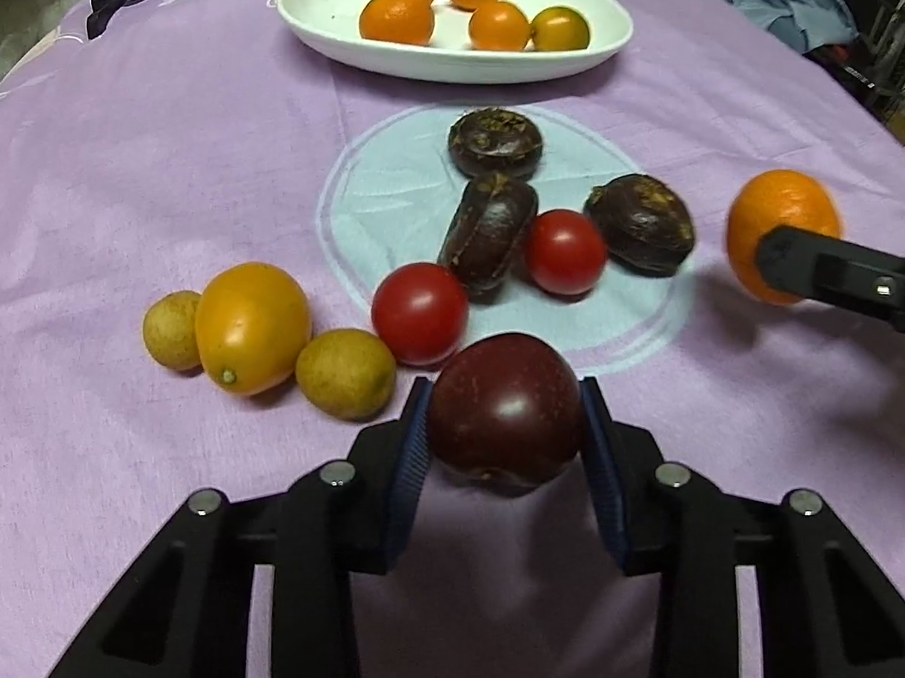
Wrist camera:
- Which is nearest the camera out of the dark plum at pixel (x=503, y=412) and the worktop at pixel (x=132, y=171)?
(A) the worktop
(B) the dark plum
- B
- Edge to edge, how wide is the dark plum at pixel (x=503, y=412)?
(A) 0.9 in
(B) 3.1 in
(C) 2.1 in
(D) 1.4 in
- D
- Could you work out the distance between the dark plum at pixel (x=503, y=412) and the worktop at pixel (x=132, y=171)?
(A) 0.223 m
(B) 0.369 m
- A
